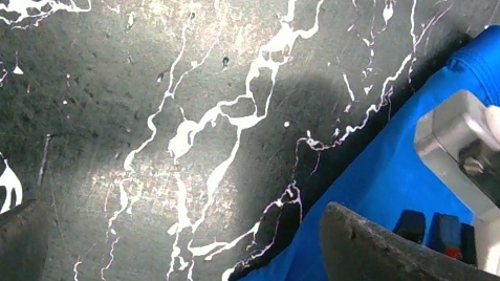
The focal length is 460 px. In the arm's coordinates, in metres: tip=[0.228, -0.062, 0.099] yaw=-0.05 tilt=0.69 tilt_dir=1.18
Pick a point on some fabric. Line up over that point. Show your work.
Fabric: at (388, 184)
Where the gripper would land: (140, 153)
Offset right in the image ≈ 0.133 m
Offset up in the image ≈ -0.021 m
Image right, in the arm's axes = (cos(yaw), sin(yaw)) = (cos(-0.05), sin(-0.05)) = (0.999, -0.050)
Image up, in the arm's axes = (-sin(yaw), cos(yaw)) = (0.050, 0.999)
Move = offset right × image right + offset up × image up = 0.133 × (0.999, -0.050) + (-0.021) × (0.050, 0.999) = (0.132, -0.028) m
New position = tip + move = (0.228, -0.062) + (0.132, -0.028) = (0.360, -0.090) m
Distance to move = √(0.132² + (-0.028)²) = 0.135 m
Lined up already (within 0.02 m)? 0.135 ≥ 0.02, so no
